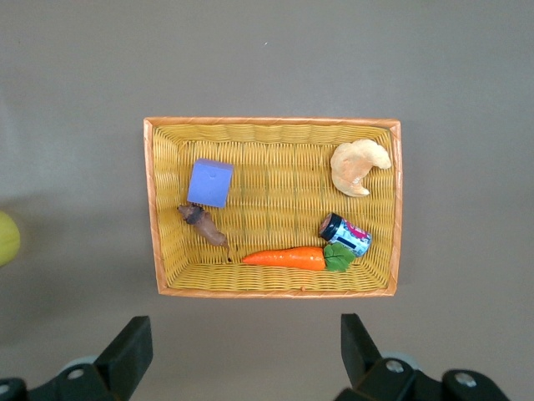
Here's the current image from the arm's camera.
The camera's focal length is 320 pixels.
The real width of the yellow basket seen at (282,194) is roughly 39.4 cm.
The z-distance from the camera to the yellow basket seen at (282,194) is 56.2 cm.
